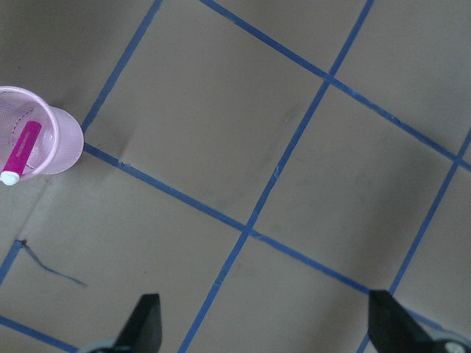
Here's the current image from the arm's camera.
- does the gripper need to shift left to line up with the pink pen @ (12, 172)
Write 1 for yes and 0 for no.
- 1
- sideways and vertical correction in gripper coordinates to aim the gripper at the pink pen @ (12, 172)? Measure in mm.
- 220 mm left; 44 mm up.
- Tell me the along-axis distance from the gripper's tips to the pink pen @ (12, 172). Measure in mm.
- 159 mm forward.
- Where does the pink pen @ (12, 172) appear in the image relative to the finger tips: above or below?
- Above.
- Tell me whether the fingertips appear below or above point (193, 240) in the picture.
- Below.
